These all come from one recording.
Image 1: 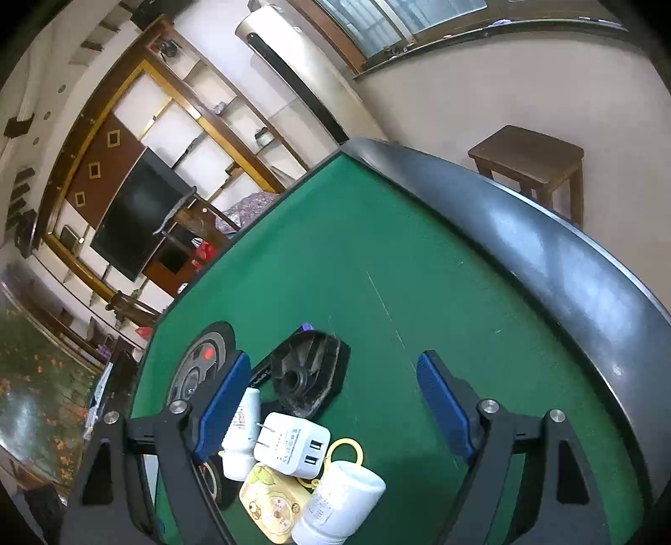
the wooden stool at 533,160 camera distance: 51.7 centimeters
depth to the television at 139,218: 179.6 centimeters
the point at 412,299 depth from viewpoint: 18.2 centimeters
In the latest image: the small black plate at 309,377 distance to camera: 16.3 centimeters
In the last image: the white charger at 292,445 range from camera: 13.0 centimeters
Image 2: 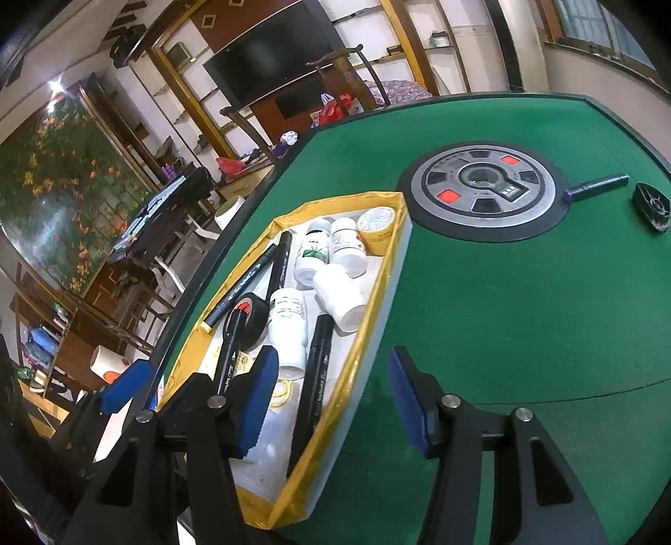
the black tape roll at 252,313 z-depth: 23.5 centimeters
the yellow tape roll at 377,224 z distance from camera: 23.1 centimeters
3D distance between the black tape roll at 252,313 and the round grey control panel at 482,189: 28.6 centimeters
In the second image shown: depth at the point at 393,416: 15.5 centimeters
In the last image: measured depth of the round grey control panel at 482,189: 24.8 centimeters
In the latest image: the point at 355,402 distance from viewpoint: 15.8 centimeters
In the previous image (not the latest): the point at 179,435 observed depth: 5.3 centimeters
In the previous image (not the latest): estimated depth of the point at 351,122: 156.1 centimeters
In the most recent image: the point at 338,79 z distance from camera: 167.1 centimeters
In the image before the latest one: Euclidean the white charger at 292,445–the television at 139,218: 250.9 centimeters
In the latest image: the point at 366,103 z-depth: 126.4 centimeters
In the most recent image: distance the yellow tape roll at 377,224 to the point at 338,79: 218.6 centimeters
